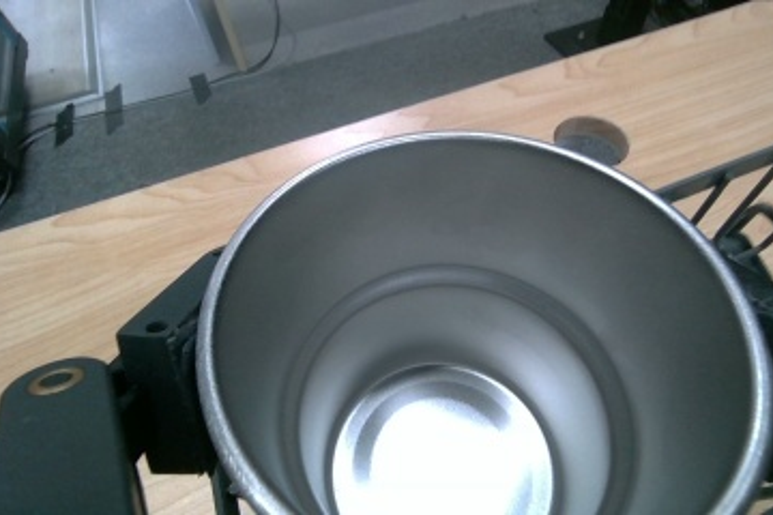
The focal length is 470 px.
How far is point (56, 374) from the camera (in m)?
0.06
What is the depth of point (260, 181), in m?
0.30
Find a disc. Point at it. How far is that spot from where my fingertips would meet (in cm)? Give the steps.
Where the fingertips would meet: at (451, 266), depth ≈ 11.2 cm
Disc: at (587, 136), depth ≈ 31.4 cm
Ahead = object depth - fingertip depth = 31.4 - 11.2 = 20.2 cm
Right of the fingertips ≈ 11.0 cm
Down from the fingertips ≈ -8.4 cm
Straight-line distance = sqrt(ahead^2 + right^2 + down^2) = sqrt(20.2^2 + 11.0^2 + (-8.4)^2) = 24.5 cm
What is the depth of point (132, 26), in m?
1.63
